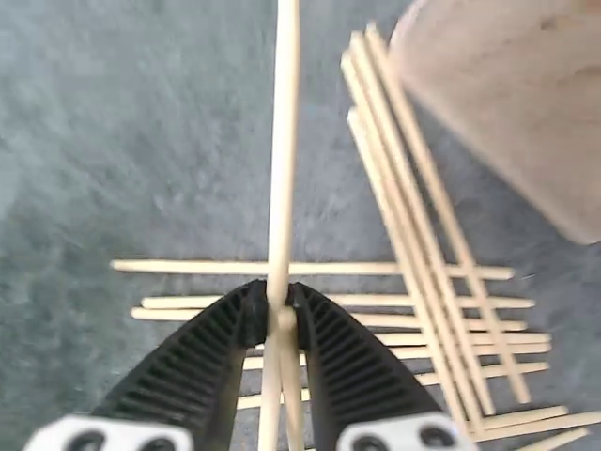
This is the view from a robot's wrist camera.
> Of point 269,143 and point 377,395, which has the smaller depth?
Point 377,395.
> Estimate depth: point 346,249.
22.4 cm.
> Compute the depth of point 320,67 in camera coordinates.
21.0 cm.
